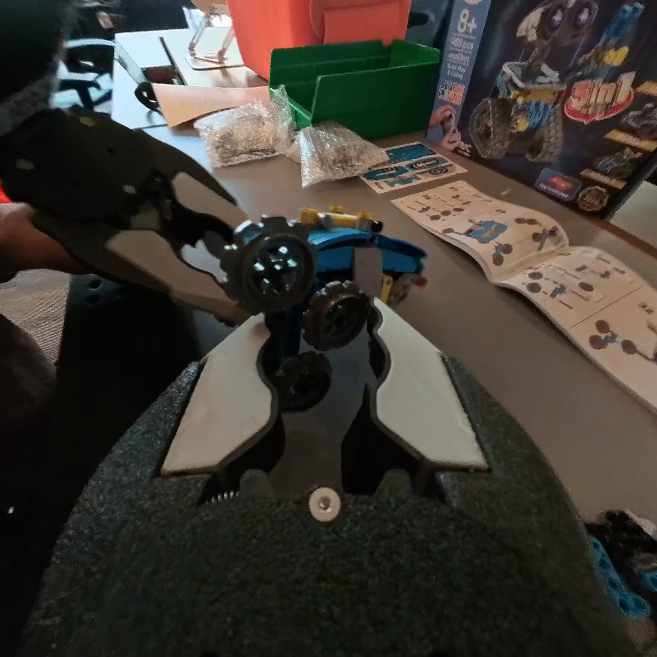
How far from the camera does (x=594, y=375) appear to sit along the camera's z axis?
228 millimetres

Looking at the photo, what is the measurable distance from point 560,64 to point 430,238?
24.5 centimetres

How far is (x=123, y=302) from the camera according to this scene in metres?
0.246

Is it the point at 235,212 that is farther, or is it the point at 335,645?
the point at 235,212

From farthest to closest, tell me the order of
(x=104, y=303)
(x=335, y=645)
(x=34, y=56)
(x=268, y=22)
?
(x=268, y=22) > (x=104, y=303) > (x=34, y=56) > (x=335, y=645)

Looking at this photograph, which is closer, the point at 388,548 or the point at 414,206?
the point at 388,548

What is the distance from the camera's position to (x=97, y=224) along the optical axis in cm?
15.4

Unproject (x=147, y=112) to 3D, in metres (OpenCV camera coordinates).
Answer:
(-0.392, -0.469, 0.599)

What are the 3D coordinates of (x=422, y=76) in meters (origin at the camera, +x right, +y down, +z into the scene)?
(0.157, -0.421, 0.461)

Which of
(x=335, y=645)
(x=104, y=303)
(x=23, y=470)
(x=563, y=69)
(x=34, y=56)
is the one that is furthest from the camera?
(x=563, y=69)

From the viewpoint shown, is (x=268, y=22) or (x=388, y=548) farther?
(x=268, y=22)

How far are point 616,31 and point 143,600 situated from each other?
0.519m

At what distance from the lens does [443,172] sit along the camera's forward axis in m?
0.440

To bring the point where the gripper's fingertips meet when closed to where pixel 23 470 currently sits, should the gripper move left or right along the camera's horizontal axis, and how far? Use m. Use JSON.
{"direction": "left", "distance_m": 0.190}

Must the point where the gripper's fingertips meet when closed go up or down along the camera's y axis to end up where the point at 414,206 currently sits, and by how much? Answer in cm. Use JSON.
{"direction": "up", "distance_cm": 15.1}

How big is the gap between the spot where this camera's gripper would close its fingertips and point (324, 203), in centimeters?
28.4

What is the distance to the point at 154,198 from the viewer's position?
0.183 m

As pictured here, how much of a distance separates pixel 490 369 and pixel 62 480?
0.306 meters

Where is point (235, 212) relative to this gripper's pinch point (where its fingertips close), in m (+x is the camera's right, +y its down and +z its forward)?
(-0.066, -0.068, 0.045)

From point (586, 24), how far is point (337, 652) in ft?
1.700

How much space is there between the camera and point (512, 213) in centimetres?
34.4

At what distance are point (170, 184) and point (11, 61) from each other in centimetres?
8.1

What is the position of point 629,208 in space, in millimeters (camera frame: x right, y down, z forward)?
(414, -165, 379)

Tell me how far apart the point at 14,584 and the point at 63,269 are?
0.188 m

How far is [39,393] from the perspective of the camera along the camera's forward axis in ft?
0.687

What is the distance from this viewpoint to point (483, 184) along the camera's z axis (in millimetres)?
418

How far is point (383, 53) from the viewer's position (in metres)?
0.588
